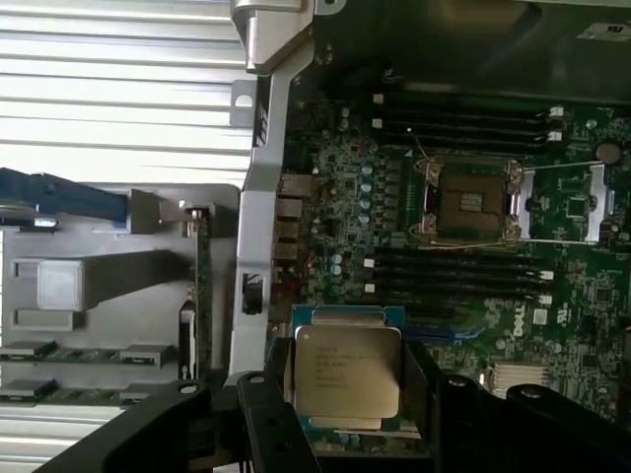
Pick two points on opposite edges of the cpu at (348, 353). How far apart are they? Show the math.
Real span ≈ 4.3 cm
Edges: (348, 305), (348, 428)
Span in pixels = 428 − 305 = 123 px
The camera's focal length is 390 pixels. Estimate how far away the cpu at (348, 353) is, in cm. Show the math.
Distance from the camera = focal length × real span / span in pixels = 390 × 4.3 / 123 = 13.6 cm
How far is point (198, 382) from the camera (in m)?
0.100
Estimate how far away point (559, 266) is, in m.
0.337
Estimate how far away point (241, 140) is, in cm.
35.6
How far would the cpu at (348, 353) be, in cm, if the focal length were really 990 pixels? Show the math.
Distance from the camera = focal length × real span / span in pixels = 990 × 4.3 / 123 = 34.6 cm
